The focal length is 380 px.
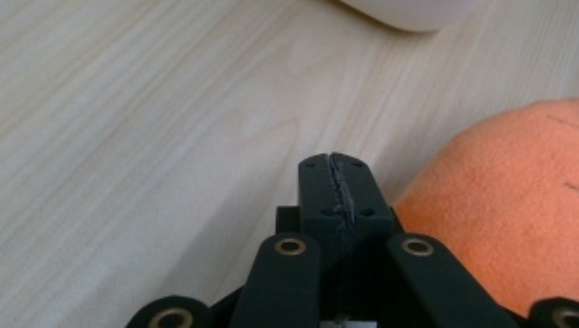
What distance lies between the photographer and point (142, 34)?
0.160 m

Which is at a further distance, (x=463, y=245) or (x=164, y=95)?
(x=164, y=95)

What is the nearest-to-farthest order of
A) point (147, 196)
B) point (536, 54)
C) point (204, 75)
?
point (147, 196)
point (204, 75)
point (536, 54)

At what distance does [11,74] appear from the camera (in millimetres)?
146

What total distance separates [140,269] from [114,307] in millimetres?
13

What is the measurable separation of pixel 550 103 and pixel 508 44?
0.274 feet

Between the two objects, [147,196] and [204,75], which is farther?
[204,75]

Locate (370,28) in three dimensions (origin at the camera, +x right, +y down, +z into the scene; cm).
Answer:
(3.8, -6.4, 17.7)

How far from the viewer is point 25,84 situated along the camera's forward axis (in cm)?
14.5

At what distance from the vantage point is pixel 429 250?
2.82 inches

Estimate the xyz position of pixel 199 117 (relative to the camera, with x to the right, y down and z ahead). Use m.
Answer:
(-0.035, -0.018, 0.148)

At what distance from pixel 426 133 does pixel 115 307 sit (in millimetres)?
132

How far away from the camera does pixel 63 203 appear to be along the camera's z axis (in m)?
0.130

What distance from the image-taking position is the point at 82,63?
0.497 ft

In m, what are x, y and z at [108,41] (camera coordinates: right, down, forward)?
(-0.075, -0.051, 0.157)

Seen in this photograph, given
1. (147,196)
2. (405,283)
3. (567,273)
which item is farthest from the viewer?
(147,196)

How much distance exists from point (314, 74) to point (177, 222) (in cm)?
8.3

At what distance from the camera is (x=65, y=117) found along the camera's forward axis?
0.142m

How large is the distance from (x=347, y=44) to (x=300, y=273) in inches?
5.19

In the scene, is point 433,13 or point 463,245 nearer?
point 463,245

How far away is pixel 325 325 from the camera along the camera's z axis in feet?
0.384

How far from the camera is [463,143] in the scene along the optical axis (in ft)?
0.375
